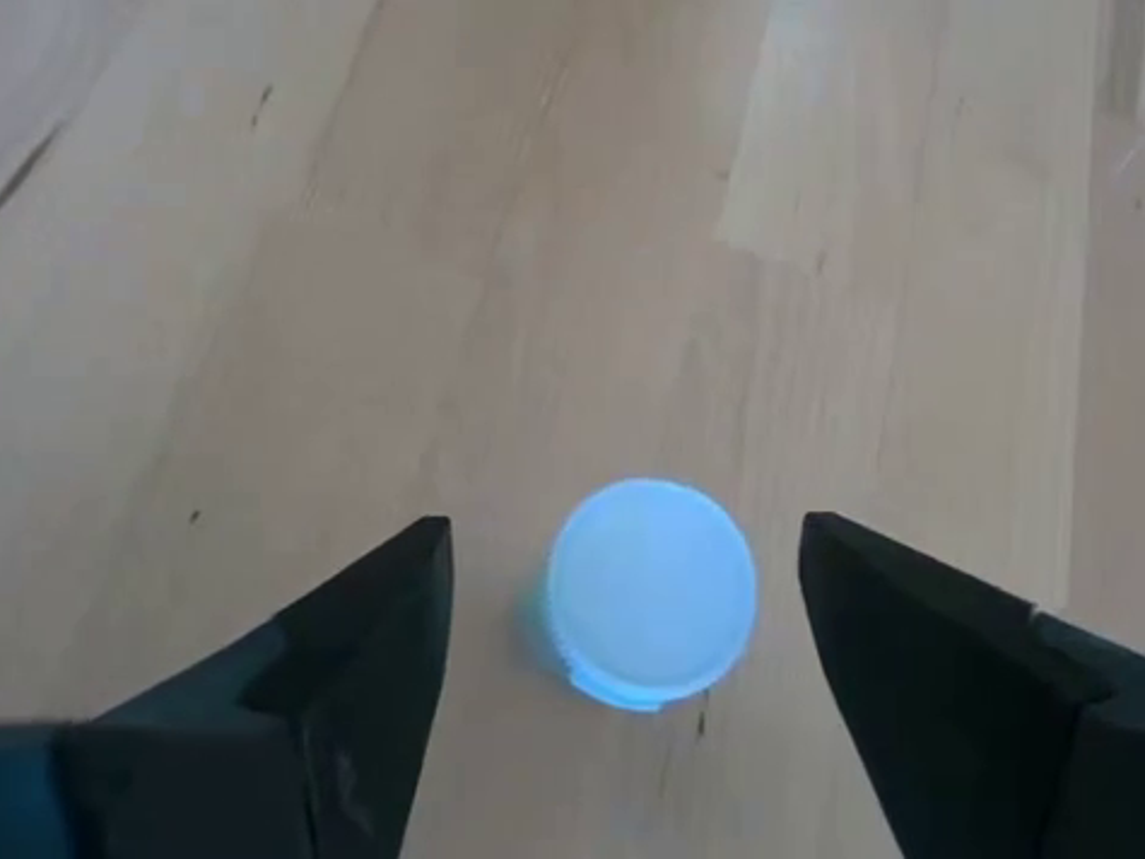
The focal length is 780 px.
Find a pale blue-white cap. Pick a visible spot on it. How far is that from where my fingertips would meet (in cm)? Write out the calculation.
Where the fingertips would meet: pixel (642, 550), depth ≈ 10.9 cm
Pale blue-white cap: pixel (649, 604), depth ≈ 9.1 cm
Ahead = object depth − fingertip depth = 9.1 − 10.9 = -1.8 cm
Right of the fingertips ≈ -0.1 cm
Down from the fingertips ≈ 0.3 cm
Straight-line distance = √(ahead² + right² + down²) = √((-1.8)² + (-0.1)² + 0.3²) = 1.8 cm
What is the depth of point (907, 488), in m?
0.17
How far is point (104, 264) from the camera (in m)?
0.16
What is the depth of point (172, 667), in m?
0.14
